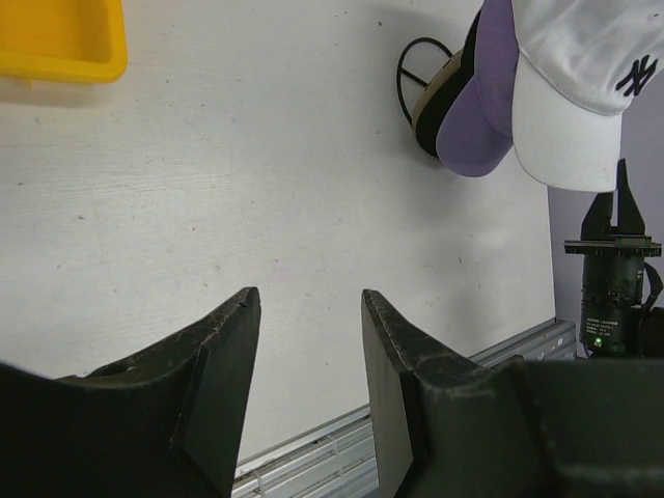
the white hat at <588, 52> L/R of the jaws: right
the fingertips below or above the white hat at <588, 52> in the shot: below
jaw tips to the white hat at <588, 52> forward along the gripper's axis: 0.286 meters
